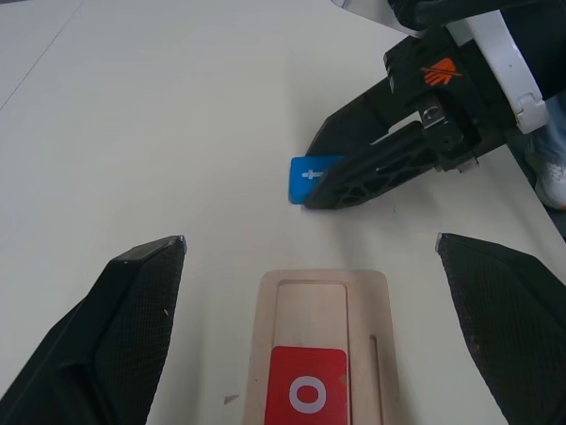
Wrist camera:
How far into the scene is the point at (351, 308), counting from the camera? Answer in a sentence. -> It's 18 centimeters away.
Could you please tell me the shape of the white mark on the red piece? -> It is a rounded ring, like the letter O.
Order the point at (379, 237) and the point at (528, 89) by distance to the camera: which is closest? Answer in a sentence. -> The point at (528, 89) is closer.
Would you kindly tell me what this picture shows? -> A dark robotic gripper holds a blue piece with a white mark over a pale tabletop, near a wooden tray containing a red piece, with two dark gripper fingers at the sides of the view.
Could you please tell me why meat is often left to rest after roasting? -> Resting helps the meat keep more of its juices when it is cut.
Find the distance between the wooden tray at (322, 297) and the camera. Tell me briefly. -> Estimated at 18 centimeters.
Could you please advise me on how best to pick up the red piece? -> Grip opposite edges, lift straight up.
How long would a straight line from the wooden tray at (322, 297) to the point at (204, 378) be? Answer in a sentence. -> That's roughly 7 centimeters.
